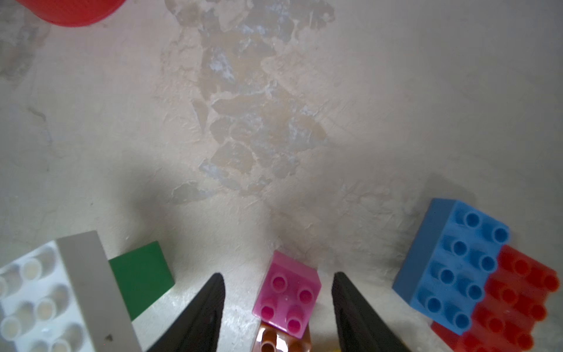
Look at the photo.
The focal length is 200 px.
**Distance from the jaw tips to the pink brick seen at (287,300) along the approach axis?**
Estimated 10 mm.

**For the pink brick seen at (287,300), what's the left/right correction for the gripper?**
5 mm right, approximately.

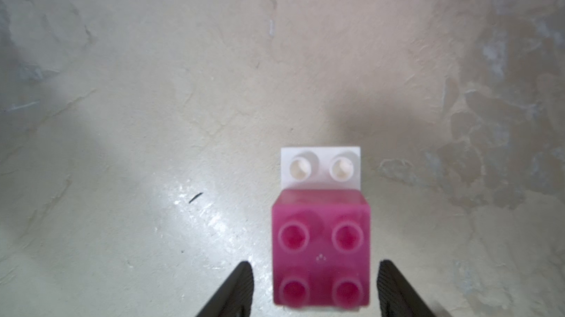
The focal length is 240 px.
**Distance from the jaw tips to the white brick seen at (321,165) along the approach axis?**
Estimated 15 mm.

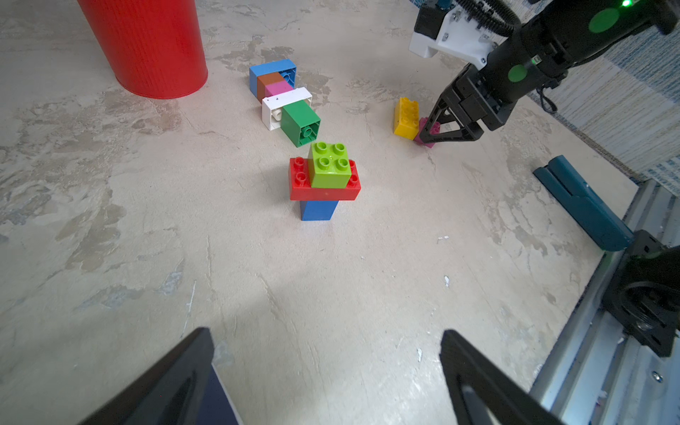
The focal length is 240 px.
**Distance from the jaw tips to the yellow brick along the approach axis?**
Estimated 306 mm.

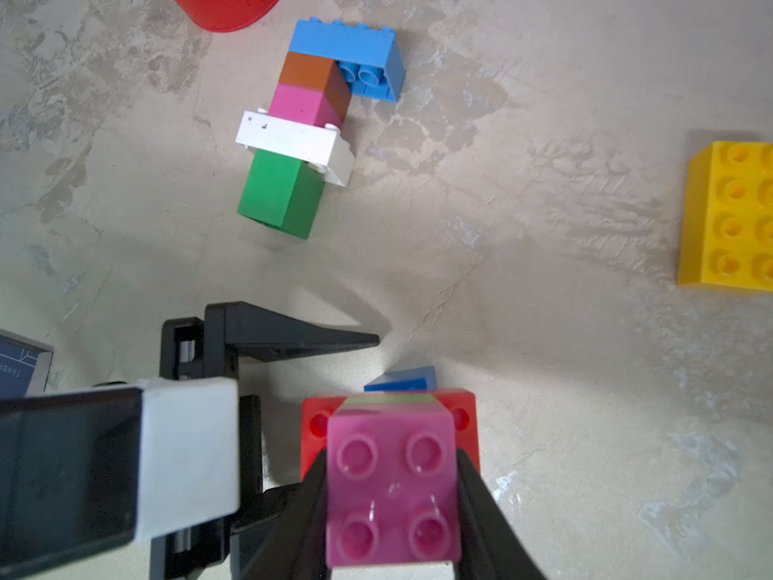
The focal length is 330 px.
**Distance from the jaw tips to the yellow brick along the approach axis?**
Estimated 87 mm.

